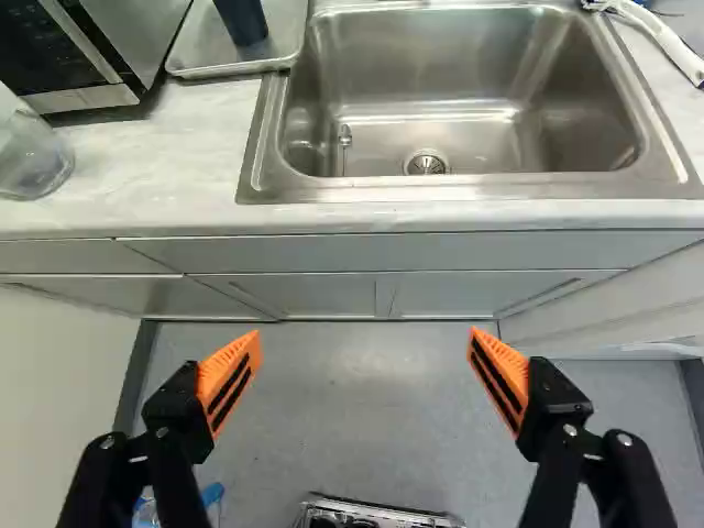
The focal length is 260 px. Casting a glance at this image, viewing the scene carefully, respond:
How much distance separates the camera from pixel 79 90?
1.221 ft

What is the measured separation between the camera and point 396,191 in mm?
356

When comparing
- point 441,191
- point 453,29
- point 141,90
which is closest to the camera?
point 441,191

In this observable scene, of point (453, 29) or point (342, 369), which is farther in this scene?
point (342, 369)

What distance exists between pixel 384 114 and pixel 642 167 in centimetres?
52.8

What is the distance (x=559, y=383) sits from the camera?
0.117 metres

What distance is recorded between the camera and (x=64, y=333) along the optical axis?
816 mm

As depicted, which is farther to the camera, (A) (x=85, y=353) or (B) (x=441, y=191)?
(A) (x=85, y=353)

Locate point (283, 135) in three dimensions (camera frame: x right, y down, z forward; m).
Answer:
(-0.123, -0.215, 0.409)

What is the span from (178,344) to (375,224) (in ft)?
3.910

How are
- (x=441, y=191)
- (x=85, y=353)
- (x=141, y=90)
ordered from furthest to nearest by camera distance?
(x=85, y=353)
(x=141, y=90)
(x=441, y=191)

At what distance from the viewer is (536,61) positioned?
56.0 centimetres

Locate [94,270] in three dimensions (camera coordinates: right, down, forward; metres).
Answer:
(-0.549, -0.008, 0.530)

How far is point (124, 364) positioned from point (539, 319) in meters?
1.556

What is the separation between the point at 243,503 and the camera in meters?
0.962

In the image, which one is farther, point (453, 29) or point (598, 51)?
point (453, 29)

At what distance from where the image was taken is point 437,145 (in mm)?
650

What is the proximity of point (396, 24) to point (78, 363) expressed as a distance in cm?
134.5

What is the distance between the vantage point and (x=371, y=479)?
97.3 cm

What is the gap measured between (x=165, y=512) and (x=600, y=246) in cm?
56.6

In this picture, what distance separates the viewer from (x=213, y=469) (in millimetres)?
997

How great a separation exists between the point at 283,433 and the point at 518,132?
1.257 m

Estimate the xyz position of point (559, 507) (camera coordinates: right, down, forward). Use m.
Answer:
(0.061, 0.072, 0.078)
